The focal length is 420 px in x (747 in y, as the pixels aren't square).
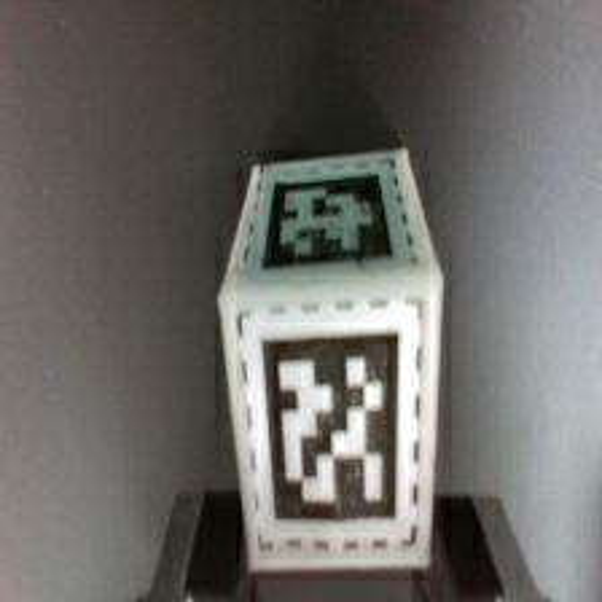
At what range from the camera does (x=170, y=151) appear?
85mm

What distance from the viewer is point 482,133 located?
0.080 m

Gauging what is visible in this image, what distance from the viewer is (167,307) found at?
0.309 feet

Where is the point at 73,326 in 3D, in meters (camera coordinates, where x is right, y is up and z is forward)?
(-0.053, -0.004, 0.097)

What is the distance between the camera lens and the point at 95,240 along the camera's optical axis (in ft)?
0.298

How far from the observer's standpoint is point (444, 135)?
81mm

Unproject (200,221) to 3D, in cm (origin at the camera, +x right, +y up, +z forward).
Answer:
(-2.2, 0.9, 8.8)

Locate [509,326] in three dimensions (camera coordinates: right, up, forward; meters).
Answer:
(0.044, -0.004, 0.091)

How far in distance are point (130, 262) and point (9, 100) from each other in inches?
1.11

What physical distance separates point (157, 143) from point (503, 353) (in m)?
0.077

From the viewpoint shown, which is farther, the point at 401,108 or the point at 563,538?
the point at 563,538

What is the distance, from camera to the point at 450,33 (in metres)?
0.076

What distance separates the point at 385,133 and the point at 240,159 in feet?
0.094

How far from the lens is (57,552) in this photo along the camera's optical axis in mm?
118

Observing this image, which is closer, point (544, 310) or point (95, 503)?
point (544, 310)

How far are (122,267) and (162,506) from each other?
0.039 metres

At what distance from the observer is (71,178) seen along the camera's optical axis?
87 millimetres

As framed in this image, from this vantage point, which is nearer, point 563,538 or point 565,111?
point 565,111

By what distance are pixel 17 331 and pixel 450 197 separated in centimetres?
9.7

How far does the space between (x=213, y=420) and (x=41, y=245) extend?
43 millimetres

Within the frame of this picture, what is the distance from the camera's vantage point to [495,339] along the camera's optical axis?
0.092m
